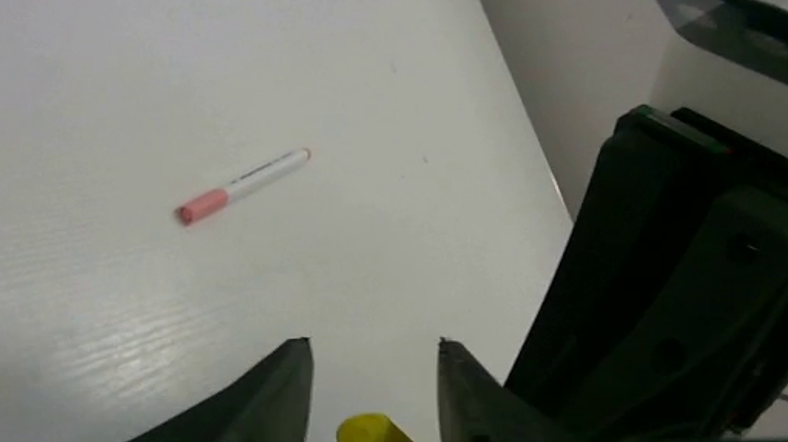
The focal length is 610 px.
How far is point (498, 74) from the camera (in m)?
0.78
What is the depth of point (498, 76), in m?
0.77
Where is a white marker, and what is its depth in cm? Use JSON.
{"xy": [272, 170], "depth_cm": 42.2}
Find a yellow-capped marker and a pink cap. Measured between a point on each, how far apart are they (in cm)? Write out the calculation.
Yellow-capped marker: pixel (370, 439), depth ≈ 12.6 cm
Pink cap: pixel (213, 200), depth ≈ 37.1 cm
Difference in the image plane ≈ 13.4 cm
Depth difference = 37.1 - 12.6 = 24.5 cm
Total distance = √(difference in the image plane² + depth difference²) = √(13.4² + 24.5²) = 27.9 cm
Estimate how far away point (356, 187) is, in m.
0.49
